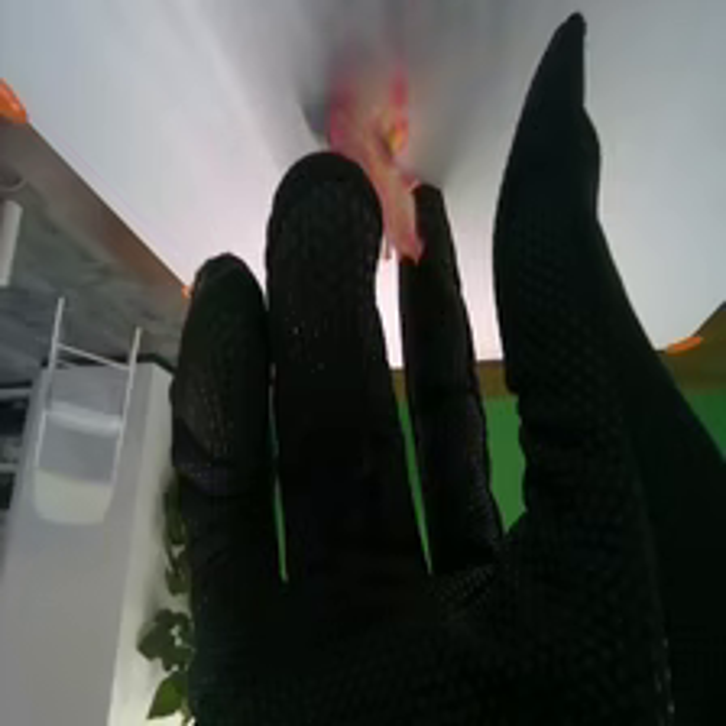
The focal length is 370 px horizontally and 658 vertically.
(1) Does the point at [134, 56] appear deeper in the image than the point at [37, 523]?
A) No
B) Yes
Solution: A)
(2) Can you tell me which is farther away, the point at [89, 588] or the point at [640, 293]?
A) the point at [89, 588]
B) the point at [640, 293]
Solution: A)
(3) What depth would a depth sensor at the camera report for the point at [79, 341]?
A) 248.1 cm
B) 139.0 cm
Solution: A)
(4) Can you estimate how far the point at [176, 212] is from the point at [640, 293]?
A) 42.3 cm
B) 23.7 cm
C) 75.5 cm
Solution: B)
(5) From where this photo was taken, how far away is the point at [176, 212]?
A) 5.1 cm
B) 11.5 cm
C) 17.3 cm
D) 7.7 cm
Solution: C)
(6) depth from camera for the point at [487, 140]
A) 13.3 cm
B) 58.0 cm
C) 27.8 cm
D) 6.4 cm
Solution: A)
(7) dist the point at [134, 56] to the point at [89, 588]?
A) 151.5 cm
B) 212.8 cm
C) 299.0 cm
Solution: C)
